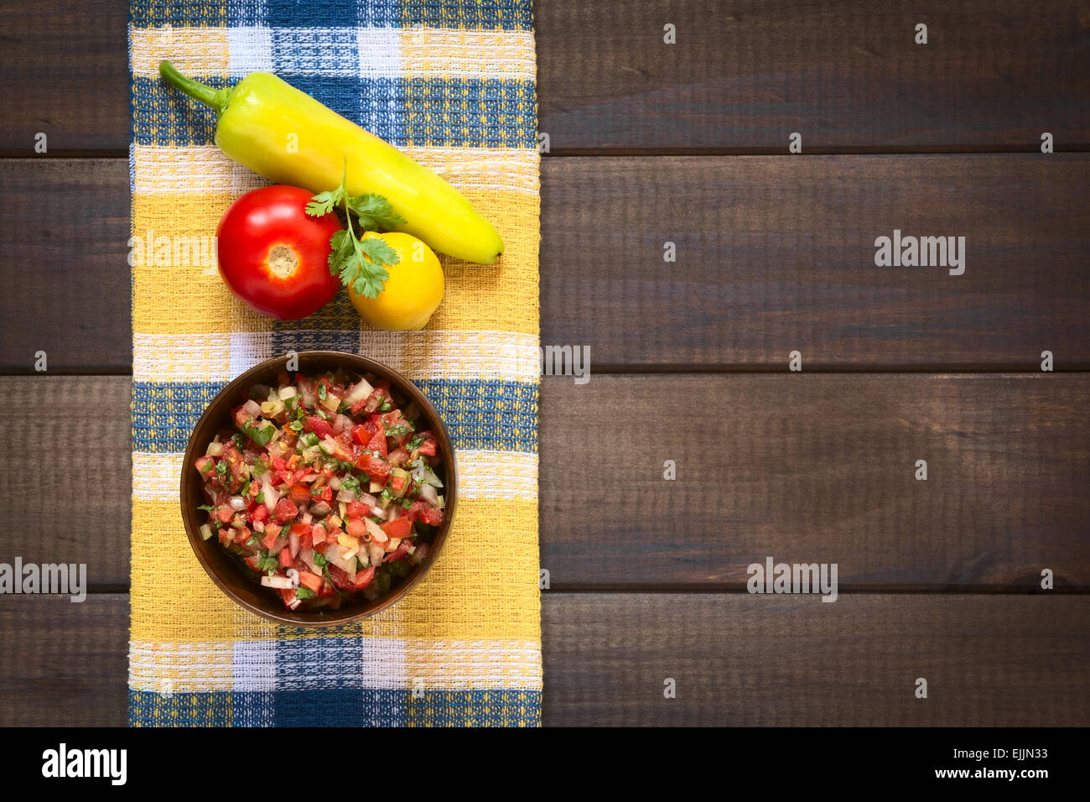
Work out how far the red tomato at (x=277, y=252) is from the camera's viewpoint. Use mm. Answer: 506 millimetres
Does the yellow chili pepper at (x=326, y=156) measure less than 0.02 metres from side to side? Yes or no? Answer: no
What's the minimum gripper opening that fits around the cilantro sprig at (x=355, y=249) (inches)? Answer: 1.4 inches
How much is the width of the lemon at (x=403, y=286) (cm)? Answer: 4.5 centimetres
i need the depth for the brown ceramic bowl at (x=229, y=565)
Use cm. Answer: 51.6 centimetres
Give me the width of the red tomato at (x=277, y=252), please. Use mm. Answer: 63 millimetres
